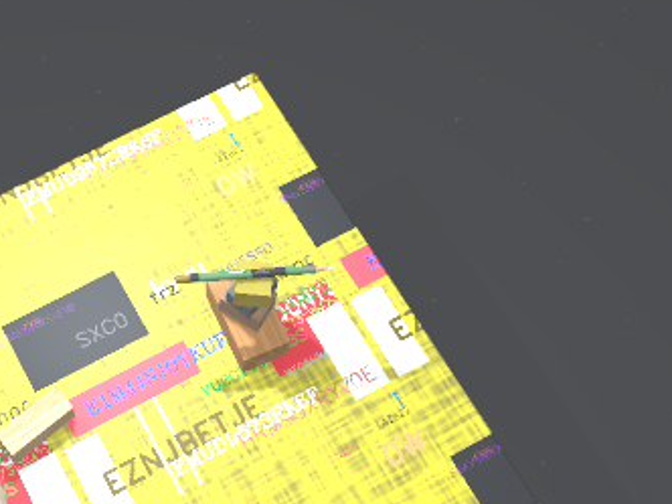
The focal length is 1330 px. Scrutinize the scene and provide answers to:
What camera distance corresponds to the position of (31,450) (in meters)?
1.18

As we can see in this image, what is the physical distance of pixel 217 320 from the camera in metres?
1.25

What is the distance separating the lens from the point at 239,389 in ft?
4.05

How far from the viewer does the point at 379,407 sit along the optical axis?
124.4cm

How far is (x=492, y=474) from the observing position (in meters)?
1.24
